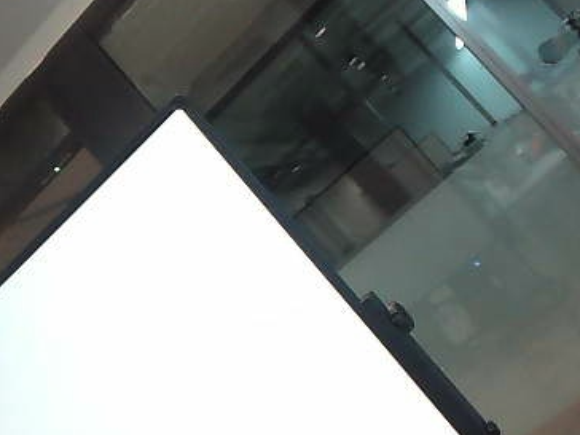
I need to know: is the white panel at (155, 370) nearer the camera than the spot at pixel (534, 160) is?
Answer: yes
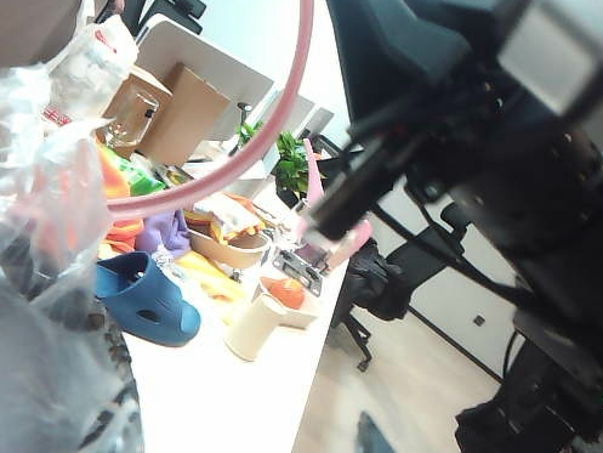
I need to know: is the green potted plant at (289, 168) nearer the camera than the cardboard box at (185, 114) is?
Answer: no
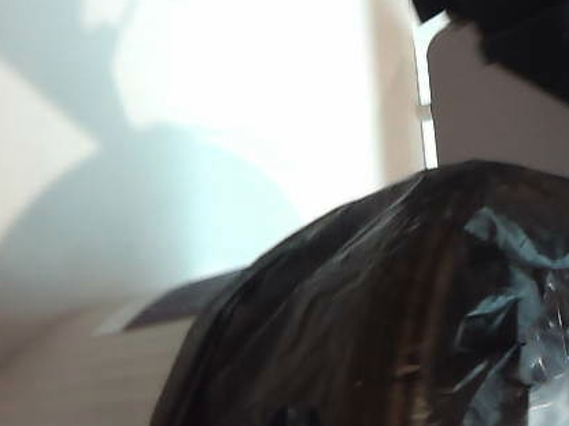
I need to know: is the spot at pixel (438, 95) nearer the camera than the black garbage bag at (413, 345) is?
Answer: no
